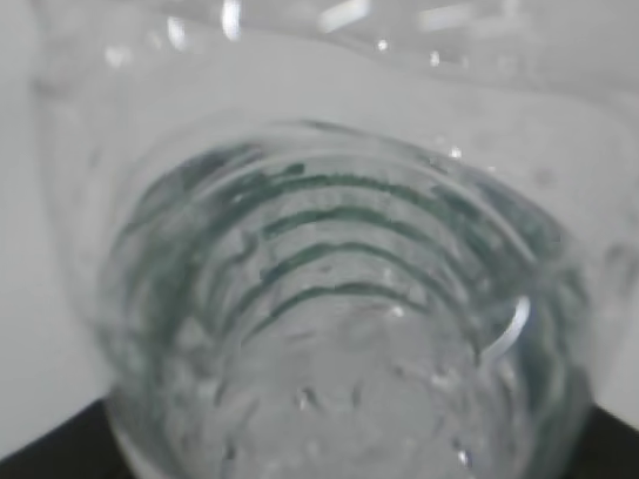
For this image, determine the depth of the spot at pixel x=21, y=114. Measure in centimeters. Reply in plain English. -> 36.4 centimeters from the camera.
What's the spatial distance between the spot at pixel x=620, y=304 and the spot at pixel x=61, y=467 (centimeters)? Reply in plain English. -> Roughly 25.1 centimeters.
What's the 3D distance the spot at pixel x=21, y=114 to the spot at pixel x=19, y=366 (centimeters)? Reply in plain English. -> Approximately 19.9 centimeters.
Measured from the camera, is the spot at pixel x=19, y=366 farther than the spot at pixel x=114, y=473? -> yes
